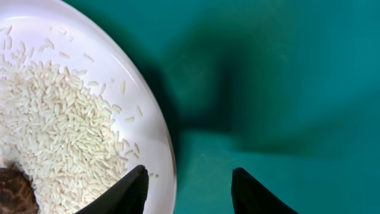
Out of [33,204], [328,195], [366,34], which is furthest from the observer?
[33,204]

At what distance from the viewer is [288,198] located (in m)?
0.11

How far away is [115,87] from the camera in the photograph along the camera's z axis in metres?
0.11

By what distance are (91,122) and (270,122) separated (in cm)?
10.4

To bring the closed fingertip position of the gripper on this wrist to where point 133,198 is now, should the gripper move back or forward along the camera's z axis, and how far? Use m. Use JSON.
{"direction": "back", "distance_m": 0.021}

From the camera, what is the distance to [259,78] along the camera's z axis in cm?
9.9

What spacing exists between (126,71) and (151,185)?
7.0 cm

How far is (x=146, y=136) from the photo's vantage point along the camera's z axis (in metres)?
0.11

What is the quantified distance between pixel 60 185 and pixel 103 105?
0.07 metres

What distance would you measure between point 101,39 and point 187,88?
0.06m

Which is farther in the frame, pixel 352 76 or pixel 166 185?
pixel 166 185

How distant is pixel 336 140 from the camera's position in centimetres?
10.1

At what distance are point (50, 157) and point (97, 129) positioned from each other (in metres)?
0.04

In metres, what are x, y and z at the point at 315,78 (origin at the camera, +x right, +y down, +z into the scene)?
(0.062, -0.014, 0.095)

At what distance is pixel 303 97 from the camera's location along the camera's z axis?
0.10 meters

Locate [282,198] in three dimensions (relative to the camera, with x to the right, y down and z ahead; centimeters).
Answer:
(5.4, 5.4, 11.4)

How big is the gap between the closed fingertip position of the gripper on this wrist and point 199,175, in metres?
0.03

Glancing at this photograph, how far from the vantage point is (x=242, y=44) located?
0.10 metres

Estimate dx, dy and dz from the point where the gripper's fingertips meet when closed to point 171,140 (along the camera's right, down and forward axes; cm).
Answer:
(-1.0, -1.5, 1.4)

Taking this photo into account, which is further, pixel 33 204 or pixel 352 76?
pixel 33 204

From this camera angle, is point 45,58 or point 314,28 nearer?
point 314,28

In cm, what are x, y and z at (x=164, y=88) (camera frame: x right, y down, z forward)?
(-1.5, -1.1, 10.8)

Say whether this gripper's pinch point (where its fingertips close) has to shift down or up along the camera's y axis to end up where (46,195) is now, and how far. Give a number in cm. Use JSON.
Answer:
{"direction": "down", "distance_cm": 2.6}

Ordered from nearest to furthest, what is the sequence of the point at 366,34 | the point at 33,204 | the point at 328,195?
the point at 366,34 → the point at 328,195 → the point at 33,204

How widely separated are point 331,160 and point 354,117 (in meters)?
0.03

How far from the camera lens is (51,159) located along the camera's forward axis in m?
0.12

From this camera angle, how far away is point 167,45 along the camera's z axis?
0.10 metres
